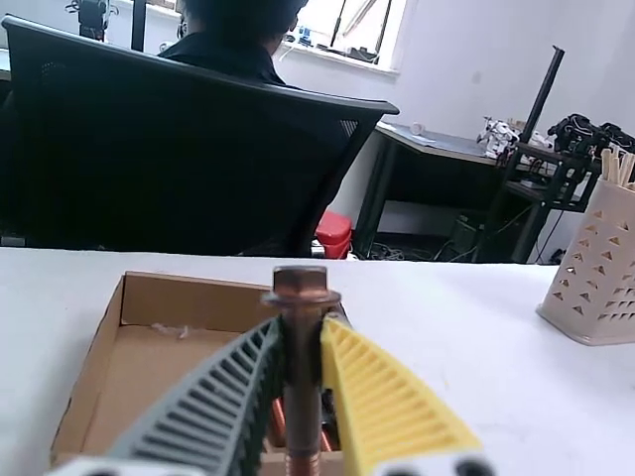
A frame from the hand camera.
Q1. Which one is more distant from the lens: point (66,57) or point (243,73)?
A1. Point (243,73)

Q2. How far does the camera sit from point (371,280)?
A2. About 52.1 cm

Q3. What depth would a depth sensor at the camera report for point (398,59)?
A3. About 204.6 cm

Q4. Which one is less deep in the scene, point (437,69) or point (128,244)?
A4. Point (128,244)

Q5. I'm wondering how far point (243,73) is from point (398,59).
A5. About 164.3 cm

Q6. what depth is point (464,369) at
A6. About 38.6 cm

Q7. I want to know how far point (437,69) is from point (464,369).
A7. About 197.5 cm

